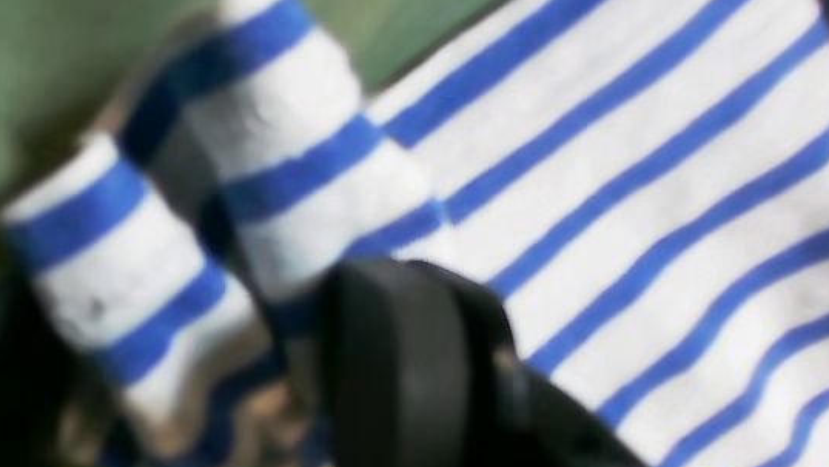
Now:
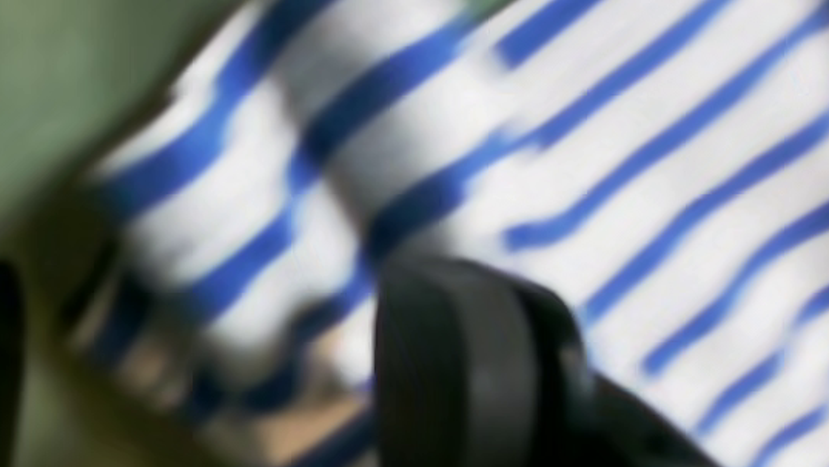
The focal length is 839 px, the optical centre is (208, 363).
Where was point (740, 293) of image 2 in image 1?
[708, 334]
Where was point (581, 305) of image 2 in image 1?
[535, 340]
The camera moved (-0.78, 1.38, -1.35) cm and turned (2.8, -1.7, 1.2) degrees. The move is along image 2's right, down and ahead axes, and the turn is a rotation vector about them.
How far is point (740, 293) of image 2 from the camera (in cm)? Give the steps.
In image 1: (708, 334)
Lens distortion: small
Corrected for the turn = (708, 334) rotated by (-2.8, 1.7, -1.2) degrees = (742, 364)
Shift in y = 364 − 293 = 71 px
Pixels from centre = 364 − 363 = 1 px
Depth = (focal length × move down − pixels from centre × move ahead) ÷ shift = (839 × 1.38 − 1 × (-1.35)) ÷ 71 = (1157.82 − (-1.35)) ÷ 71 = 1159.17 ÷ 71 = 16.3 cm
